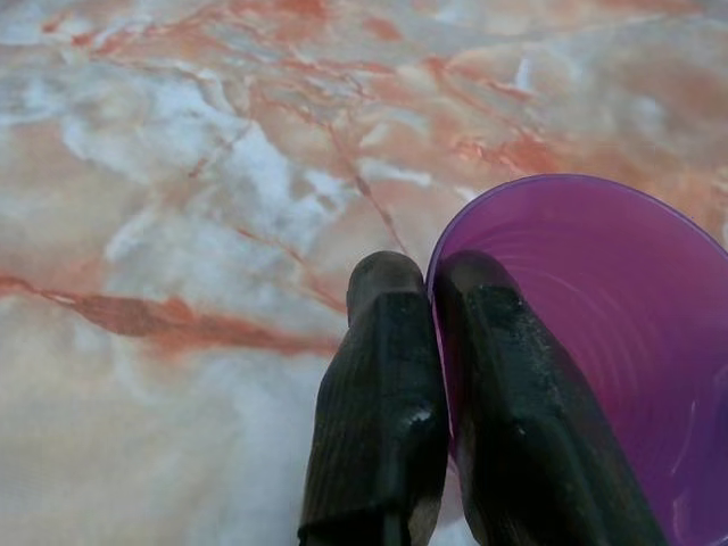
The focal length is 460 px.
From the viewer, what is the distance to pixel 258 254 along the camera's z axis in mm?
207

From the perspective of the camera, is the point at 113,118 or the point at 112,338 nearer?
the point at 112,338

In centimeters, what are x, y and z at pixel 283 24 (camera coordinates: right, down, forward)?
(-5.1, -15.7, 29.3)

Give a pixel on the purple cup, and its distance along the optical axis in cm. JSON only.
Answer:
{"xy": [592, 342], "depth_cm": 13.8}

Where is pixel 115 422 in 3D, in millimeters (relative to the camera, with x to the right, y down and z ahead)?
(-91, 56, 167)

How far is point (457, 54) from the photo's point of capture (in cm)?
29.0

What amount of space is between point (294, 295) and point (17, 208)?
0.438ft

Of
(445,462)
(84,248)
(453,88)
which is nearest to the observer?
(445,462)

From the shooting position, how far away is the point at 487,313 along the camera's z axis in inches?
2.76

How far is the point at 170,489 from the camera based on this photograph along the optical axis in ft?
0.518

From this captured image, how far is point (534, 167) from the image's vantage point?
24.5 cm

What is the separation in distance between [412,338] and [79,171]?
0.723 ft

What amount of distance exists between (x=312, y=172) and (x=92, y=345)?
12.4 cm

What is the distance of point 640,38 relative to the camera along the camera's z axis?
0.314 m

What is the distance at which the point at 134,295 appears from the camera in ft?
0.631

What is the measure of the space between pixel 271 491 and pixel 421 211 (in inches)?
5.47

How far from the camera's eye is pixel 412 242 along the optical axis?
0.216m

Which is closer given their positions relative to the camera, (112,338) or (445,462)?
(445,462)
